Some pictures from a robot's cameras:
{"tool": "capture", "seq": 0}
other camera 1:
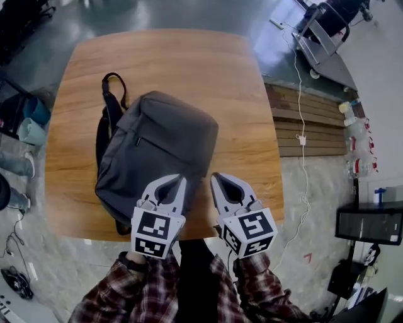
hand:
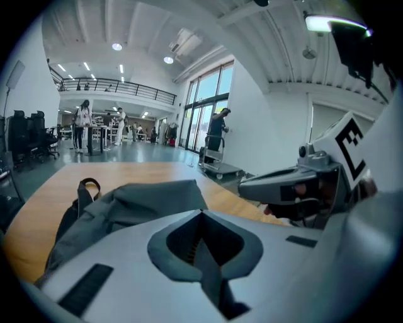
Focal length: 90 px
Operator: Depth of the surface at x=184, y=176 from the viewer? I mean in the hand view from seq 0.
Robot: 68 cm
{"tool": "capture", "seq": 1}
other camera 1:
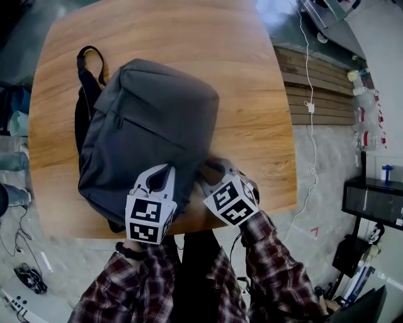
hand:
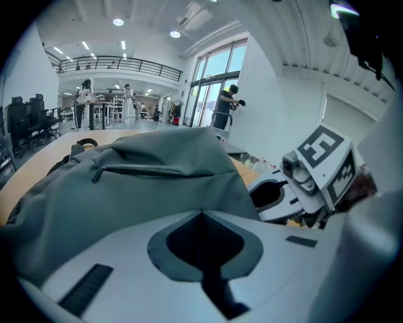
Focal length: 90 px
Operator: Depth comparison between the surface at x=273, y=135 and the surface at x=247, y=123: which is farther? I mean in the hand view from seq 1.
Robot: the surface at x=247, y=123
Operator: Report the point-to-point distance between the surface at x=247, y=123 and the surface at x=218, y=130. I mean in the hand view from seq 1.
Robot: 121 cm
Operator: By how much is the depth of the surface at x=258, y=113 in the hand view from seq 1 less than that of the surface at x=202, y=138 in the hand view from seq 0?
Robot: 223 cm
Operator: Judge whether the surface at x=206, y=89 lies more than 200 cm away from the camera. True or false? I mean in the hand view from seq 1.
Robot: true
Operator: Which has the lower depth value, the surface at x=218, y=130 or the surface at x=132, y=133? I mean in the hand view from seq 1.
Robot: the surface at x=132, y=133
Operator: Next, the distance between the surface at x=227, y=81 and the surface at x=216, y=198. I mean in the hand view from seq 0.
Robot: 450 cm
